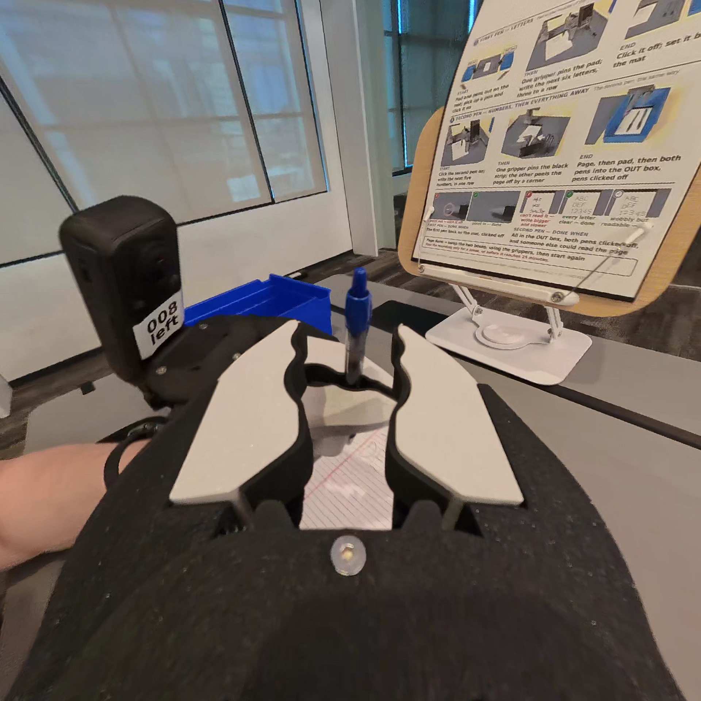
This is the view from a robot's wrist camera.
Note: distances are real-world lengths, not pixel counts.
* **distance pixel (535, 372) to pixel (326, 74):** 363.7 centimeters
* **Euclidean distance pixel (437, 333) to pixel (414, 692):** 54.0 centimeters
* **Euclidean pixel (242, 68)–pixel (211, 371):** 334.2 centimeters
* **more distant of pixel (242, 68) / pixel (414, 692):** Pixel (242, 68)
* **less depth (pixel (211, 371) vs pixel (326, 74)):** Pixel (211, 371)
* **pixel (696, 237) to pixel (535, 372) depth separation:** 214.2 centimeters
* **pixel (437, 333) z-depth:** 54.9 centimeters
